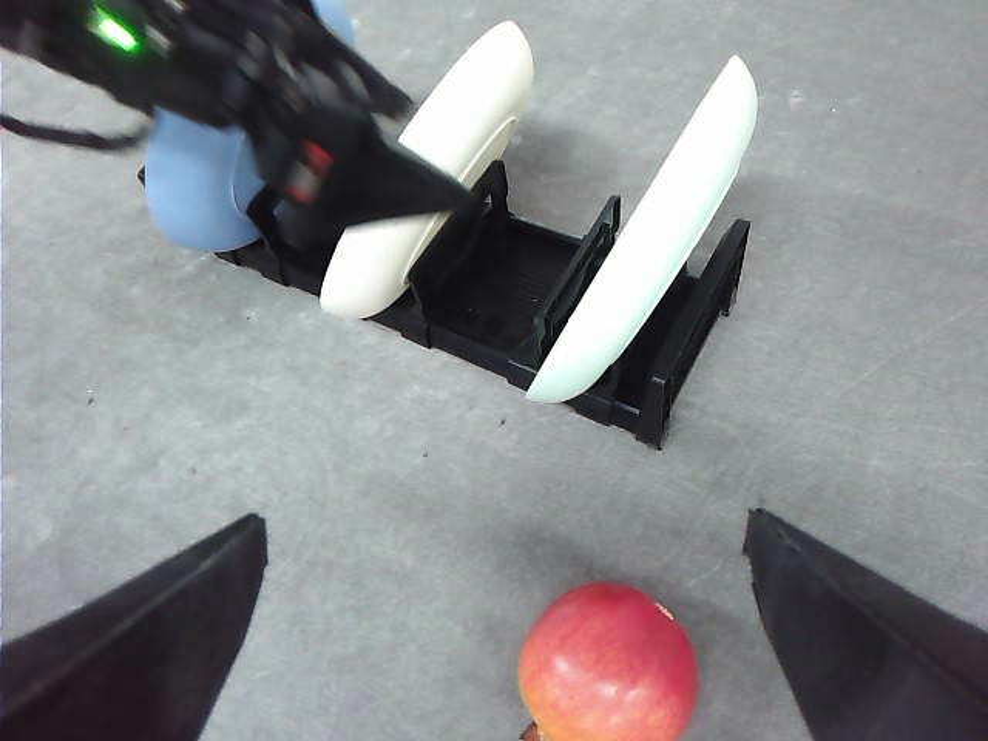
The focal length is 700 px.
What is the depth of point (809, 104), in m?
0.538
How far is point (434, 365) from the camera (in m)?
0.472
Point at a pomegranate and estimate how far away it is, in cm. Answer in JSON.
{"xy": [607, 666], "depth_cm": 29.5}
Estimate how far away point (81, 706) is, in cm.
7.5
